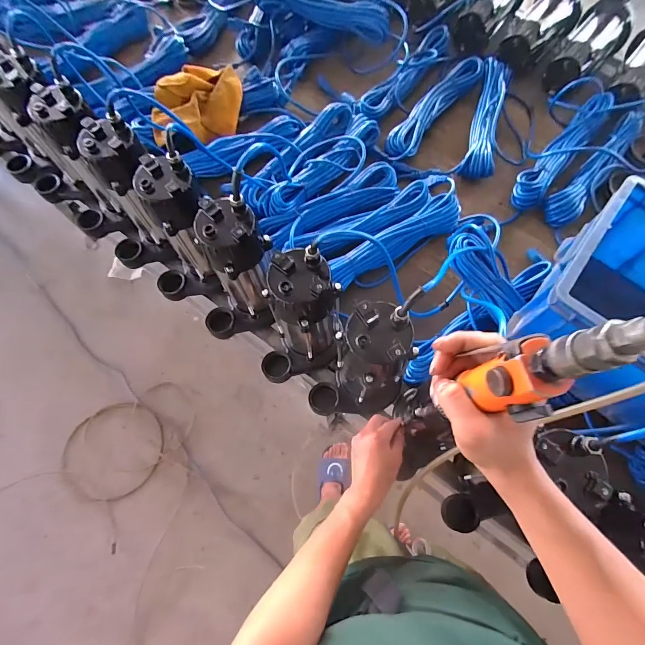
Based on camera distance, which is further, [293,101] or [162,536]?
[162,536]

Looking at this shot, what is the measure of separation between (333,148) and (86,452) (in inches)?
54.70

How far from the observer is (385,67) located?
0.979 metres

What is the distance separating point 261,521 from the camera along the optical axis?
1.206m

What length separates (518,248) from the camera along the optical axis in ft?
2.463

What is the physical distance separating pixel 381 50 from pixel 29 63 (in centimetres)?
77.8

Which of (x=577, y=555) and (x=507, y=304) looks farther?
(x=507, y=304)

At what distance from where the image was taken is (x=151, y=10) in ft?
3.583

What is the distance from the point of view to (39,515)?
1.190 meters

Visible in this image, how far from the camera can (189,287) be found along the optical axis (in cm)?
71.5

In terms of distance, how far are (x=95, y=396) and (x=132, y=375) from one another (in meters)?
0.154

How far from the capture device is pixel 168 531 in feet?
4.060

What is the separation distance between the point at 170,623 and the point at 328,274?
1.403 m

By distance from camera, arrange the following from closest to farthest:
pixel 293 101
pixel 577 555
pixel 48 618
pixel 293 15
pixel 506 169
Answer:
1. pixel 577 555
2. pixel 506 169
3. pixel 293 101
4. pixel 293 15
5. pixel 48 618

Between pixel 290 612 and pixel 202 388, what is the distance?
127.9cm

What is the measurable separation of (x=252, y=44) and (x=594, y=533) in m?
1.244

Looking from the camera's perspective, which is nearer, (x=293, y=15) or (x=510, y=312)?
(x=510, y=312)

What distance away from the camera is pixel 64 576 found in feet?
3.859

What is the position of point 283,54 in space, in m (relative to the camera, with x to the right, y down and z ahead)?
(-0.100, -0.687, 0.989)

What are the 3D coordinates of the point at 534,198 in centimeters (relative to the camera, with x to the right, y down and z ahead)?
(44.8, -25.7, 75.5)

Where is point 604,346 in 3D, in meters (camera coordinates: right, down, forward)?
(0.127, 0.011, 0.153)

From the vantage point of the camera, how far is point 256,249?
0.559m

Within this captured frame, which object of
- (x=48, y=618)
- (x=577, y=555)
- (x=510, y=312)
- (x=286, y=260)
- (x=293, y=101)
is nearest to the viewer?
(x=577, y=555)
